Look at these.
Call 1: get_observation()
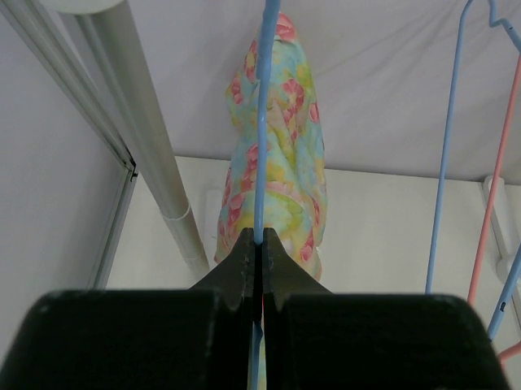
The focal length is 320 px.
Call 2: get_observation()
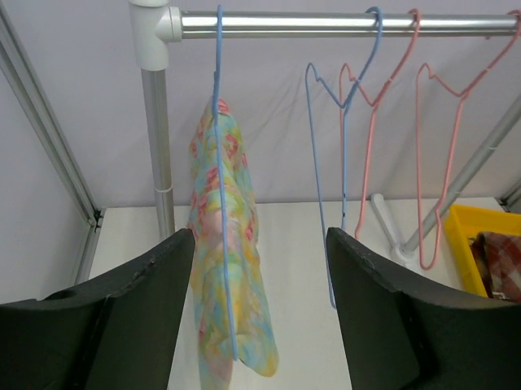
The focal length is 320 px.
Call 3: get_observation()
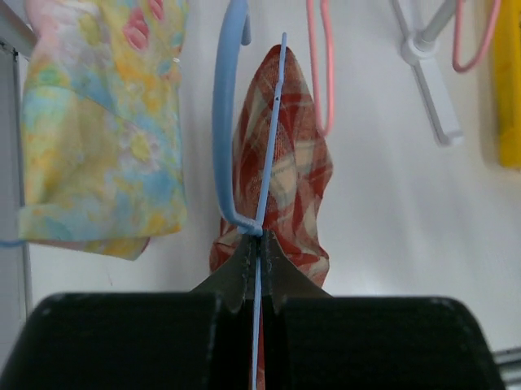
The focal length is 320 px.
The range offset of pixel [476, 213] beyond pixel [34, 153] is 14 inches.
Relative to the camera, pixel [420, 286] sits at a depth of 20 inches.
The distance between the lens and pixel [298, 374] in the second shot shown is 23 inches.
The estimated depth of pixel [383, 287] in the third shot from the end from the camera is 21 inches.
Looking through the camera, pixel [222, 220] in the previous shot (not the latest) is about 14 inches away.
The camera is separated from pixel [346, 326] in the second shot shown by 5 inches.
